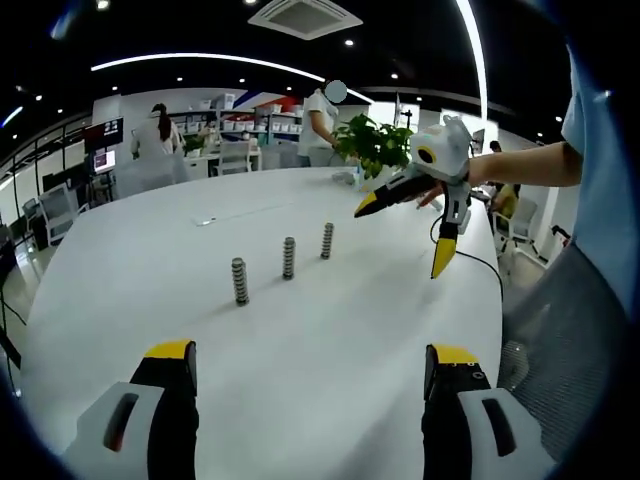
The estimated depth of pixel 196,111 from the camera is 3.91 m.
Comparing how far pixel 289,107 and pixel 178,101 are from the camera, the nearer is pixel 178,101.
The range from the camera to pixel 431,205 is 0.81 m.
